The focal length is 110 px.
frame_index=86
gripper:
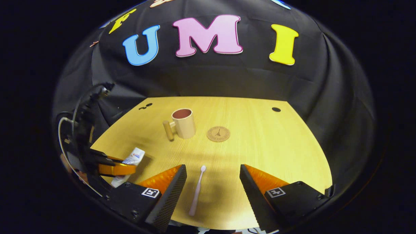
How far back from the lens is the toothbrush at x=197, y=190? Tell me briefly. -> The toothbrush at x=197, y=190 sits 20.9 cm from the camera.
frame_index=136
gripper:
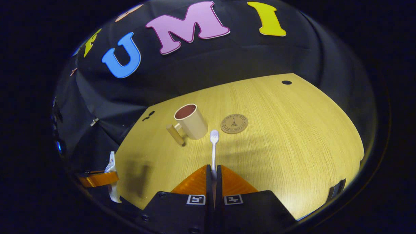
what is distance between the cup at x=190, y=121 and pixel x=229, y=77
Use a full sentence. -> A straight line from the cup at x=190, y=121 to pixel x=229, y=77 would be 43.6 cm long.
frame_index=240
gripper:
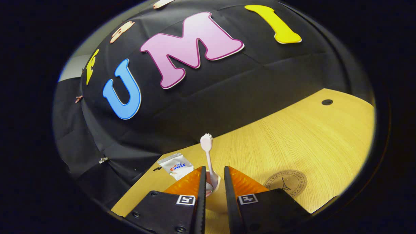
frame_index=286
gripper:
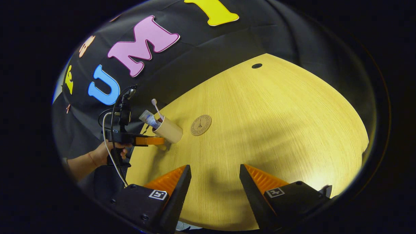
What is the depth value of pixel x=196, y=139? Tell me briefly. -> Pixel x=196, y=139 appears at a camera distance of 34.4 cm.
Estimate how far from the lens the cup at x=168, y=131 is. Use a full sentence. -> The range from the camera to the cup at x=168, y=131 is 36.1 cm.
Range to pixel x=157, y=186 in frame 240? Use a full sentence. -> Relative to the camera, pixel x=157, y=186 in frame 240 sits at a depth of 32.4 cm.
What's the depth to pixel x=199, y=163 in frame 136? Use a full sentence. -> By my estimate, pixel x=199, y=163 in frame 136 is 26.1 cm from the camera.
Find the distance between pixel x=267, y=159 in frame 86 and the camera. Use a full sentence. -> The image puts pixel x=267, y=159 in frame 86 at a depth of 26.6 cm.
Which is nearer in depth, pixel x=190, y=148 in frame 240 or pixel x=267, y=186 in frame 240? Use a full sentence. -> Between pixel x=190, y=148 in frame 240 and pixel x=267, y=186 in frame 240, the one closer to the camera is pixel x=267, y=186 in frame 240.
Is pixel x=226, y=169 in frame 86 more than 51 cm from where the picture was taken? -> No
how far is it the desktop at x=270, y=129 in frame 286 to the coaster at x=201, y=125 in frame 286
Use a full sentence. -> The actual distance between the desktop at x=270, y=129 in frame 286 and the coaster at x=201, y=125 in frame 286 is close to 22.8 cm.
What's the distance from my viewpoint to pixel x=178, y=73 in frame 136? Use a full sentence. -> Pixel x=178, y=73 in frame 136 appears at a camera distance of 56.0 cm.
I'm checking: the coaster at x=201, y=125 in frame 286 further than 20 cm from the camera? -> Yes
